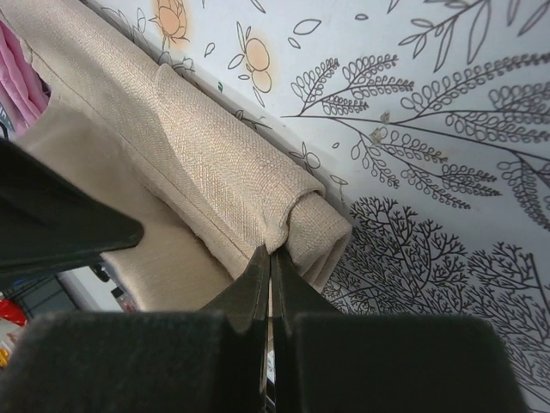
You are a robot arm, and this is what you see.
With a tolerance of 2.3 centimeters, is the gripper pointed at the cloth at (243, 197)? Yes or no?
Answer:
no
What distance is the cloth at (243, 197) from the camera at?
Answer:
around 12.2 centimeters
